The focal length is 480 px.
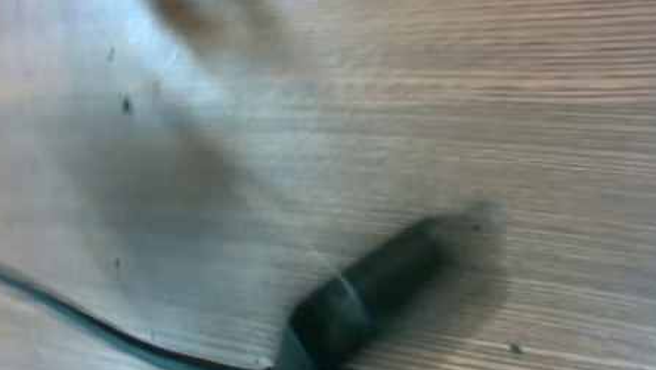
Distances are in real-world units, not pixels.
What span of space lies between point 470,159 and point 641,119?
71mm

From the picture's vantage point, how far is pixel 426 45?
0.762 ft

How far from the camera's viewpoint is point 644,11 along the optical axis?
204mm

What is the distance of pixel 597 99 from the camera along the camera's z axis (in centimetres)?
21.3

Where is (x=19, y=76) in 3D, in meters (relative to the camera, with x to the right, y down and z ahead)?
(-0.204, -0.072, 0.313)

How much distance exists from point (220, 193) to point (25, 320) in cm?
20.0

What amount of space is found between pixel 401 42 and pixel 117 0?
169 mm

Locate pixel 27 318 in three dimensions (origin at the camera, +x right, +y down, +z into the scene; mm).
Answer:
(-224, 99, 342)

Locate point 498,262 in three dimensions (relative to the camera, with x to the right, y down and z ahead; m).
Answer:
(0.083, 0.038, 0.234)

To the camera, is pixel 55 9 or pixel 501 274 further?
pixel 55 9

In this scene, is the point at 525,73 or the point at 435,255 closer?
the point at 525,73

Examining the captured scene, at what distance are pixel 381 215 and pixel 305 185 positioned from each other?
4.4 centimetres

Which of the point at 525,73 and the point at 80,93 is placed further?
the point at 80,93

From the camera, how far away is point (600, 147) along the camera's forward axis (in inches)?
8.45

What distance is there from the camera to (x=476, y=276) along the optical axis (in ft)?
0.78

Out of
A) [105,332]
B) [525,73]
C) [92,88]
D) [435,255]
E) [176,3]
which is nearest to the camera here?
[525,73]

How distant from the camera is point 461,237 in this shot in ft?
0.78

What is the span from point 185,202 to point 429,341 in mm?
160

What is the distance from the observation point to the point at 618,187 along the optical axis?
0.703 ft

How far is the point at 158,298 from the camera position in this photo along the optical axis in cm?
30.0

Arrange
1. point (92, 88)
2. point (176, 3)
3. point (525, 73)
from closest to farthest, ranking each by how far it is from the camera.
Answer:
point (525, 73) < point (176, 3) < point (92, 88)

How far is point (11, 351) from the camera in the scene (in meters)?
0.35

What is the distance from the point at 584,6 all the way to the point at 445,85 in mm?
64
